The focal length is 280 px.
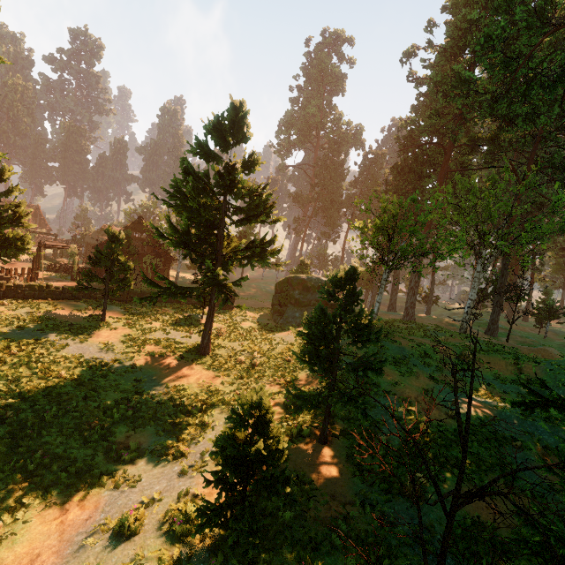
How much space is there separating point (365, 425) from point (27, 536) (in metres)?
10.2

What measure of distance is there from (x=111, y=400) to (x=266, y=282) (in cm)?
4415

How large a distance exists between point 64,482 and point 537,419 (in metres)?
19.0

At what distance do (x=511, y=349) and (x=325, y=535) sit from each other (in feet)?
87.7

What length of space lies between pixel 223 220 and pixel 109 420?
10723 mm

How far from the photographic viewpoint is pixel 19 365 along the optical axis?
1269cm

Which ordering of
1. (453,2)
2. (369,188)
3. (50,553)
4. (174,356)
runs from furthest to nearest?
(369,188), (453,2), (174,356), (50,553)

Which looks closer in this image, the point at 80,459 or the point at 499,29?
the point at 80,459

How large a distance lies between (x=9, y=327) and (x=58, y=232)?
70.1 m

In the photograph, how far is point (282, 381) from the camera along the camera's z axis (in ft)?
47.2

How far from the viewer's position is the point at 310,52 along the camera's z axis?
60.8 m

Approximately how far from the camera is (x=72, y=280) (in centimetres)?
2927

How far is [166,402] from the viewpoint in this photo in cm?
1253

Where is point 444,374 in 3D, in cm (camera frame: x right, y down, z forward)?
(977, 556, 1703)

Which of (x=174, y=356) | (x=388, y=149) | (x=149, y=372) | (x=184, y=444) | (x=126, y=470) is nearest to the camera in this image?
(x=126, y=470)

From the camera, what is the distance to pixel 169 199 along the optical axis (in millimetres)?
14156

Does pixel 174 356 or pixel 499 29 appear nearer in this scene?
pixel 174 356

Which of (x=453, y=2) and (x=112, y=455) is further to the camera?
(x=453, y=2)

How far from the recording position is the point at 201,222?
644 inches

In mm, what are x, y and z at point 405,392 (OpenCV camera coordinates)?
(5919, 5283, 13578)

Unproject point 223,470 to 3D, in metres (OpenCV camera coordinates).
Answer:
(-1.13, 3.63, 5.44)

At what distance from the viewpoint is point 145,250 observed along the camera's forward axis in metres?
36.3

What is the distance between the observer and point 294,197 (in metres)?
59.8
